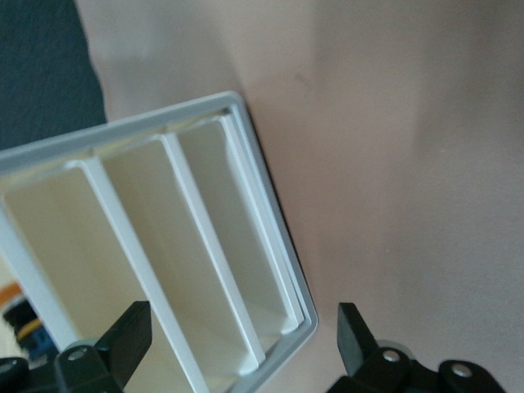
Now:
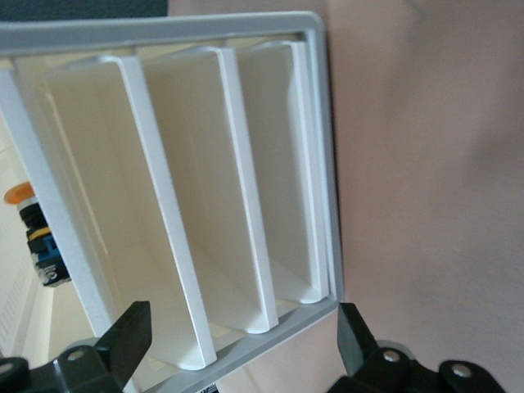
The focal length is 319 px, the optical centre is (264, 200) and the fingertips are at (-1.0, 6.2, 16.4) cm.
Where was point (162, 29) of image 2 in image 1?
[113, 131]
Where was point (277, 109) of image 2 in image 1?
[220, 170]
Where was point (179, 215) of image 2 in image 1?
[156, 279]
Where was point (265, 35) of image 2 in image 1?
[198, 116]
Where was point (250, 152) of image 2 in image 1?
[205, 212]
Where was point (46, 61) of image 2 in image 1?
[12, 178]
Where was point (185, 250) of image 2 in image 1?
[168, 310]
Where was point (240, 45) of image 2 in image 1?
[178, 128]
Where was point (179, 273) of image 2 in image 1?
[166, 332]
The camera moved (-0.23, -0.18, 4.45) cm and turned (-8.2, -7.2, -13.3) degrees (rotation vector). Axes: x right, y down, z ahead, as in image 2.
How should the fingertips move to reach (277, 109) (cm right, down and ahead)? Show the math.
In image 1: (220, 170)
Lens distortion: small
Corrected for the turn = (220, 170) rotated by (8.2, 7.2, 13.3) degrees = (273, 119)
Parallax in y = 119 - 109 = 10 px
Pixels from centre = 119 - 200 = -81 px
Depth = (focal length * move down - pixels from centre * move ahead) / parallax = (319 * (-0.18) - (-81) * 4.45) / 10 = (-57.42 - (-360.45)) / 10 = 303.03 / 10 = 30.3 cm
Right of the camera = (x - centre x) * depth / focal length = (277 - 264) * 30.3 / 319 = 1.2 cm
Down from the camera = (y - centre y) * depth / focal length = (109 - 200) * 30.3 / 319 = -8.6 cm
Offset = (right, down, depth) - fingertips = (1.2, -8.6, 30.3) - (-1.0, 6.2, 16.4) = (2.2, -14.8, 13.9) cm
Between the fingers? no
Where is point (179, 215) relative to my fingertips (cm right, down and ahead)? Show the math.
In image 1: (156, 279)
Lens distortion: small, but the point shifts too little to triangulate reliably
Estimated depth: about 23.0 cm
Right of the camera = (x - centre x) * depth / focal length = (179 - 264) * 23.0 / 319 = -6.1 cm
Down from the camera = (y - centre y) * depth / focal length = (215 - 200) * 23.0 / 319 = 1.1 cm
Offset = (right, down, depth) - fingertips = (-6.1, 1.1, 23.0) - (-1.0, 6.2, 16.4) = (-5.1, -5.1, 6.6) cm
Between the fingers? no
